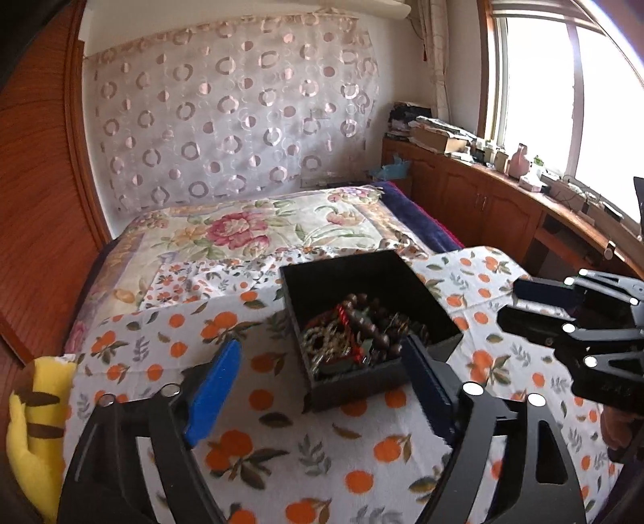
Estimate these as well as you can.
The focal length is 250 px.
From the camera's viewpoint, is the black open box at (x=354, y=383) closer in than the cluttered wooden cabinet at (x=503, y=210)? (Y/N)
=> Y.
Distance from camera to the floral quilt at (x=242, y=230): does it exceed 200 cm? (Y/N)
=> N.
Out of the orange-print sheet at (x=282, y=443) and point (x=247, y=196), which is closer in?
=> The orange-print sheet at (x=282, y=443), it seems.
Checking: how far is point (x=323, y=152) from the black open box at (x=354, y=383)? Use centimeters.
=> About 197.9 cm, straight-line.
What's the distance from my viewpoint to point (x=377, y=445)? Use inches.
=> I'd estimate 6.1 in.
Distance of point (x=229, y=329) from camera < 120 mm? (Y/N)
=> N.
